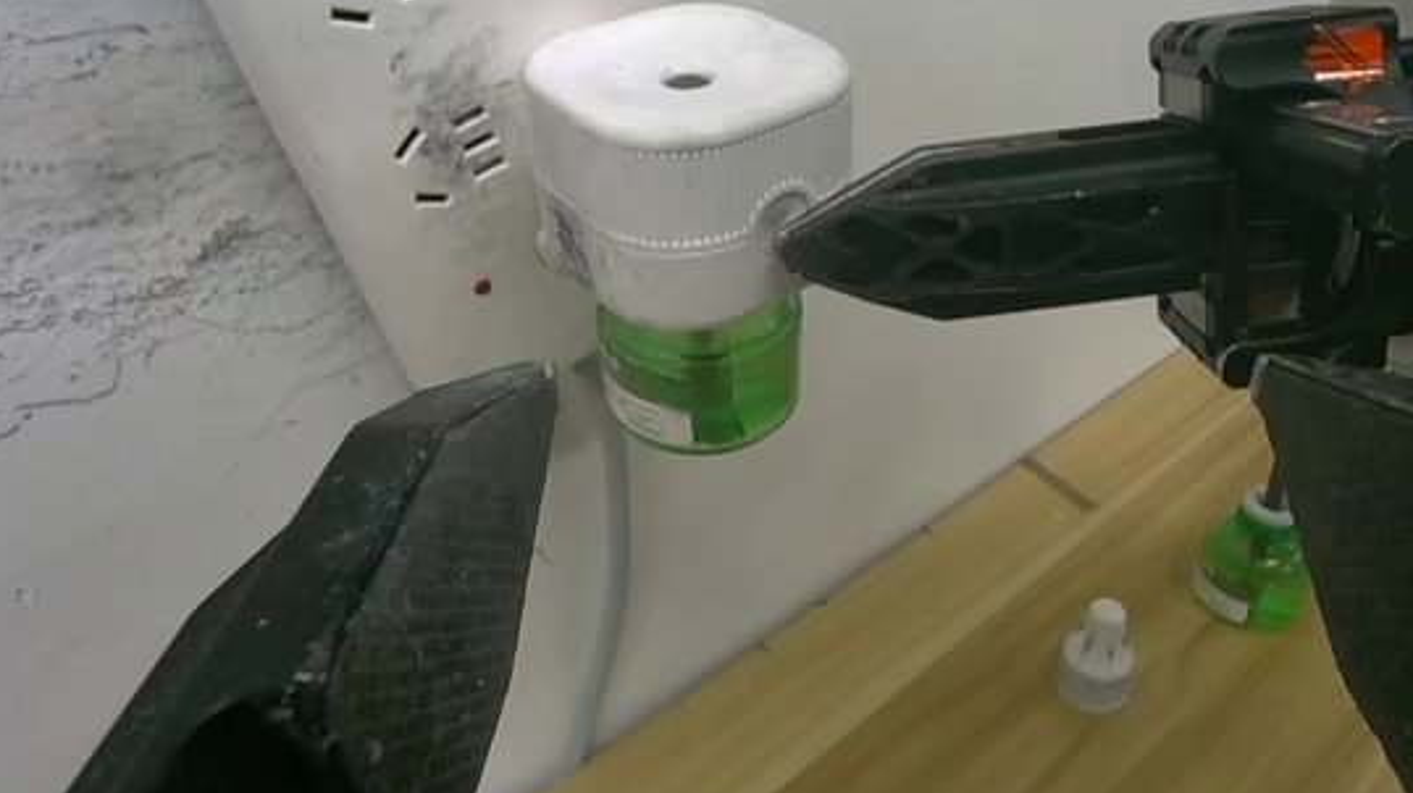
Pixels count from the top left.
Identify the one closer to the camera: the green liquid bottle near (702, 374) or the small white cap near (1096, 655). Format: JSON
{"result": "green liquid bottle"}
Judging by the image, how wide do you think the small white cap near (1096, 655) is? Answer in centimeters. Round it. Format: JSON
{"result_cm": 3}
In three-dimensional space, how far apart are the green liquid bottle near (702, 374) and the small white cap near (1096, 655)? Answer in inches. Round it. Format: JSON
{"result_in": 9}
